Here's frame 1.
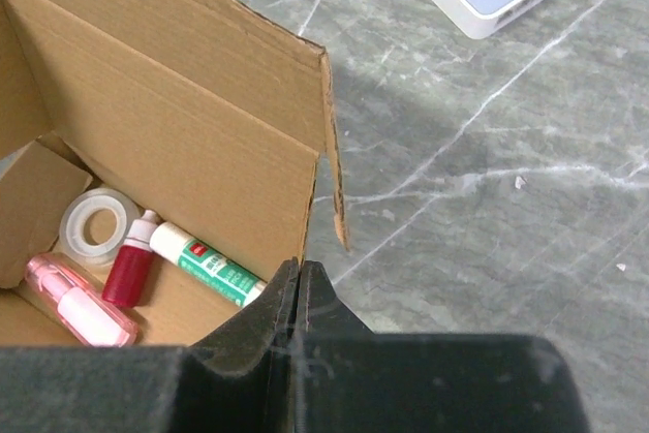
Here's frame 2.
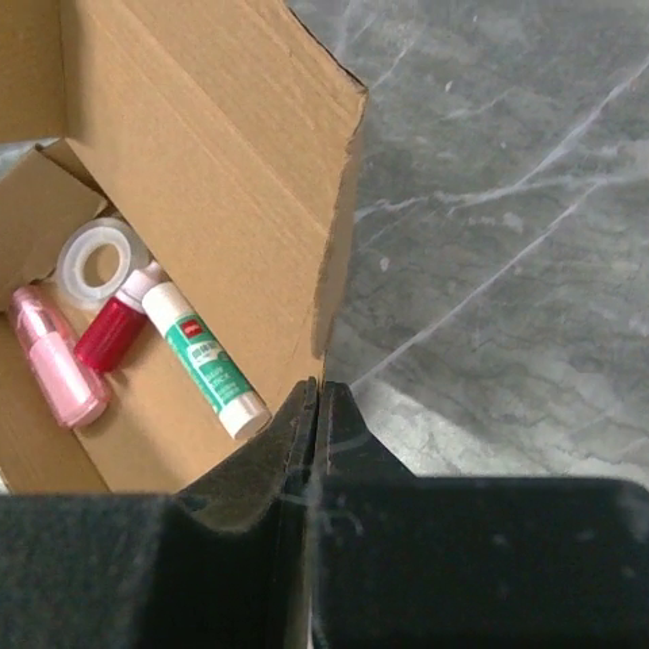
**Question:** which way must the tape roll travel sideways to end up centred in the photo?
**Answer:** right

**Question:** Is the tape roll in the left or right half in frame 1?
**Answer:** left

